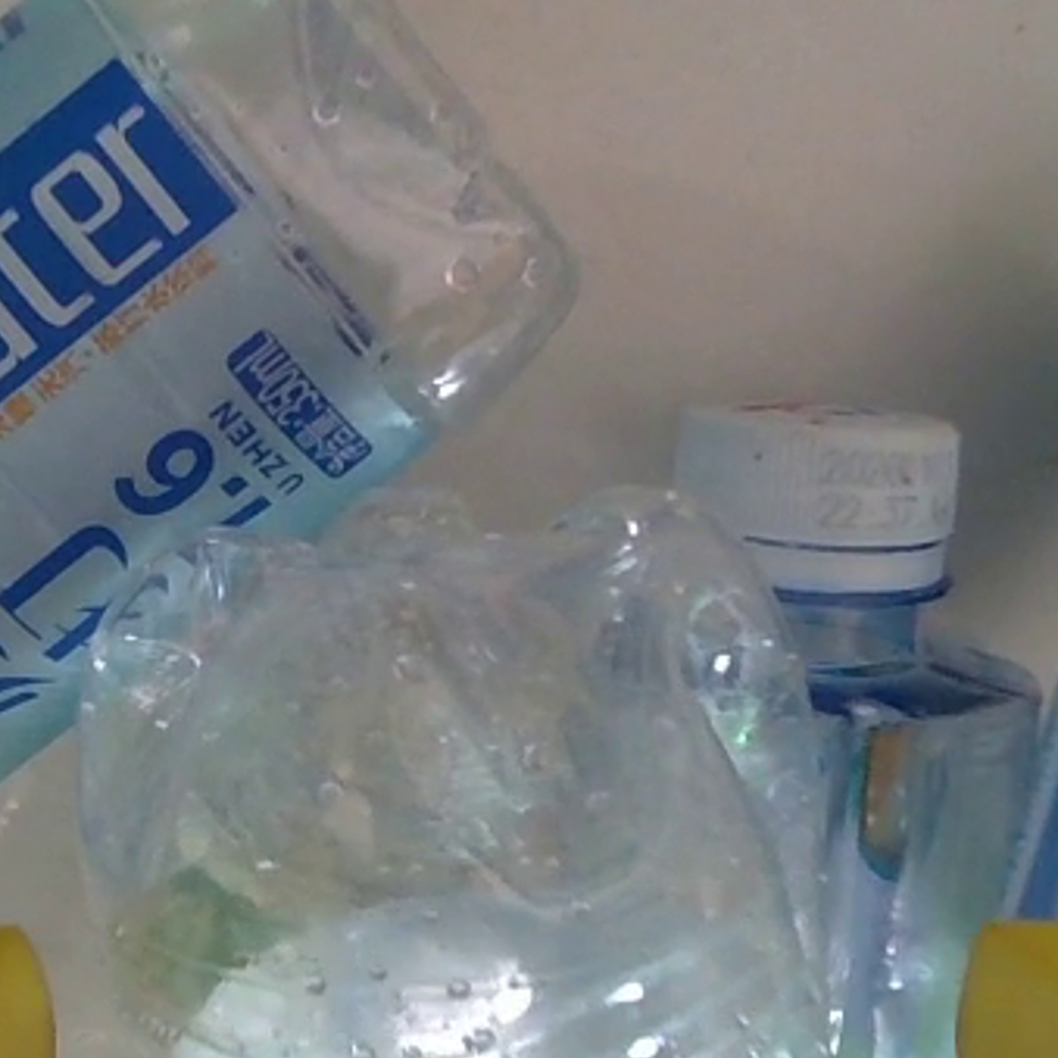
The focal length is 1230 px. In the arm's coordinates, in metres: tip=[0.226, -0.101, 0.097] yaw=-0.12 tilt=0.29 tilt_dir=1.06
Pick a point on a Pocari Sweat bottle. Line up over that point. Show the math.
Pocari Sweat bottle: at (519, 978)
Where the gripper would land: (503, 988)
Offset right in the picture ~ 0.001 m
Offset up in the picture ~ 0.001 m
Picture right, in the arm's axes = (cos(yaw), sin(yaw)) = (cos(-0.12), sin(-0.12)) = (0.993, -0.120)
Picture up, in the arm's axes = (-sin(yaw), cos(yaw)) = (0.120, 0.993)
Move = offset right * picture right + offset up * picture up = 0.001 * (0.993, -0.120) + 0.001 * (0.120, 0.993) = (0.001, 0.001) m
New position = tip + move = (0.226, -0.101) + (0.001, 0.001) = (0.227, -0.100) m
Distance to move = sqrt(0.001**2 + 0.001**2) = 0.001 m
Lined up before moving (within 0.02 m)? 0.001 < 0.02, so yes
